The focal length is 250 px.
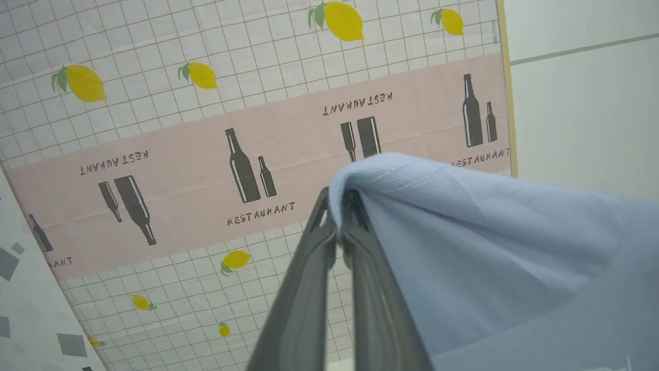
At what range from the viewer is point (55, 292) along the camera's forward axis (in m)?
0.609

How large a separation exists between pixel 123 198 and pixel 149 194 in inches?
2.40

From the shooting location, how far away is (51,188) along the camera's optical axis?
0.557 metres

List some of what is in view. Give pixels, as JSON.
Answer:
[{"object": "garment", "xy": [489, 248]}]

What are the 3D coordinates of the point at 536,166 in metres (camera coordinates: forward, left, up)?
(0.857, -0.728, 0.035)

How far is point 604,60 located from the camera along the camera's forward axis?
31.53 inches

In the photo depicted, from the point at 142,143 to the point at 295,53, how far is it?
397 mm

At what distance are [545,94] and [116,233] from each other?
1.315m

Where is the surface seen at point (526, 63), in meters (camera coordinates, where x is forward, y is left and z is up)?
(0.782, -0.637, 0.363)

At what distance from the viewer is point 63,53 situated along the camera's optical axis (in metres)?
0.504

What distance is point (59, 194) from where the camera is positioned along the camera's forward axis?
0.562 meters

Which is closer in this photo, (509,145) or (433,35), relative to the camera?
(433,35)

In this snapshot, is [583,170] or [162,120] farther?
[583,170]

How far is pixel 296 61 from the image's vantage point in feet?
1.829

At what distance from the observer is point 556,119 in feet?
2.717

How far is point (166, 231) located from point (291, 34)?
54.6 centimetres

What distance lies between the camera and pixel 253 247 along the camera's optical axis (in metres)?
0.638

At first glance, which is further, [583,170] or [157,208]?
[583,170]
